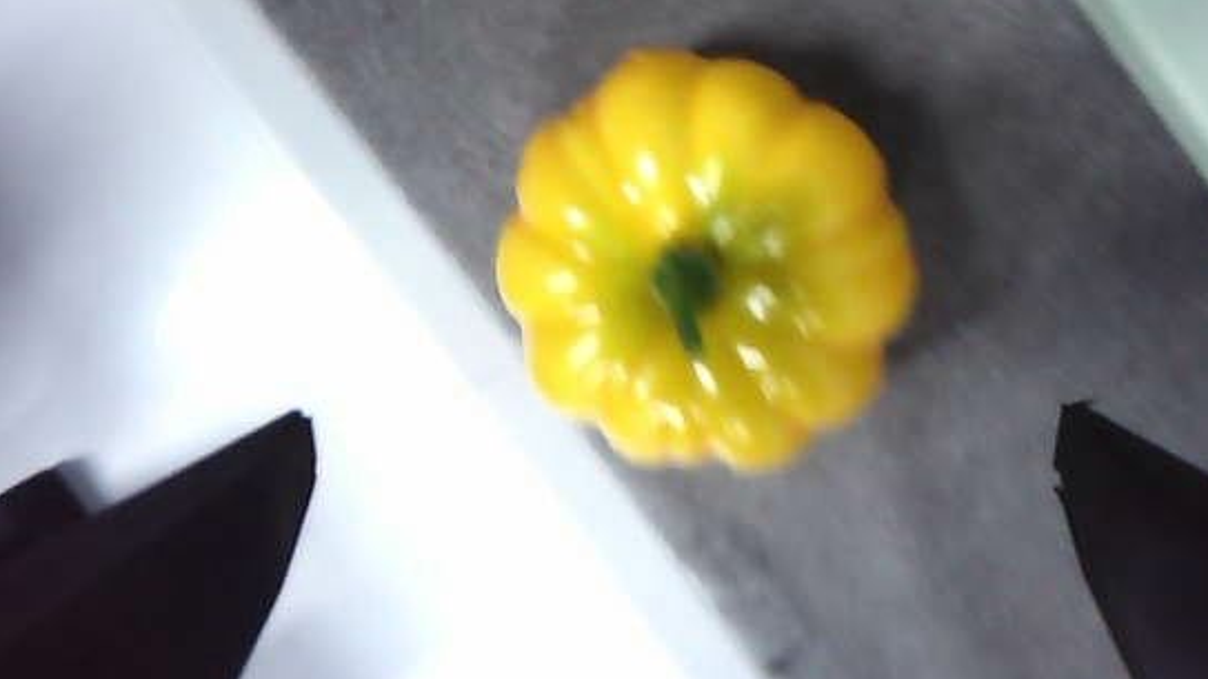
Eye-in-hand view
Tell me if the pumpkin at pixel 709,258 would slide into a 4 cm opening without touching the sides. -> no
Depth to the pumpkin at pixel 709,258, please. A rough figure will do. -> 18 cm
